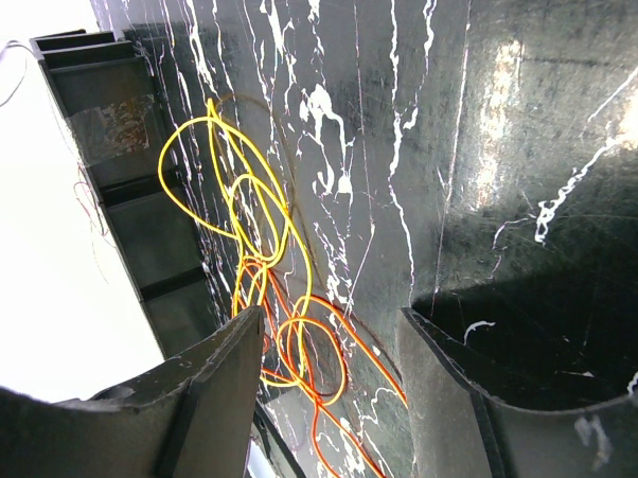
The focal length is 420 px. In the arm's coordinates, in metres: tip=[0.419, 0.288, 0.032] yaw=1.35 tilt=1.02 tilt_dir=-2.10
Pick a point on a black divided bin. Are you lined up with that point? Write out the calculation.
Black divided bin: at (99, 80)
Going straight down, the gripper lands at: (380, 290)
Offset right in the picture: about -0.313 m
Offset up in the picture: about 0.030 m
Picture right, in the arm's axes = (cos(yaw), sin(yaw)) = (cos(1.35), sin(1.35)) = (0.219, 0.976)
Picture up, in the arm's axes = (-sin(yaw), cos(yaw)) = (-0.976, 0.219)
Move = offset right * picture right + offset up * picture up = -0.313 * (0.219, 0.976) + 0.030 * (-0.976, 0.219) = (-0.098, -0.299) m
New position = tip + move = (0.419, 0.288) + (-0.098, -0.299) = (0.321, -0.011) m
Distance to move = sqrt((-0.098)^2 + (-0.299)^2) = 0.315 m
Lined up (within 0.02 m)? 0.315 >= 0.02, so no
